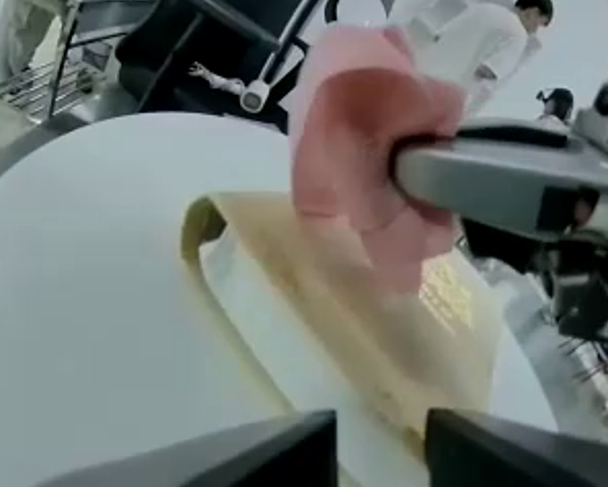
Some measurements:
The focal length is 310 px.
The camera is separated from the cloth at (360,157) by 4.8 in.
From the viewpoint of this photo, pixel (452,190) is 4.4 in away.
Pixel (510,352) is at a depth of 12.9 in.
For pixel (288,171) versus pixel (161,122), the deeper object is pixel (288,171).
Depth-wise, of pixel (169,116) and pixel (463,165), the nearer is pixel (463,165).
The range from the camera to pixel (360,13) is 44.4 in.
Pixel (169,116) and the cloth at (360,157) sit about 7.6 in from each other.
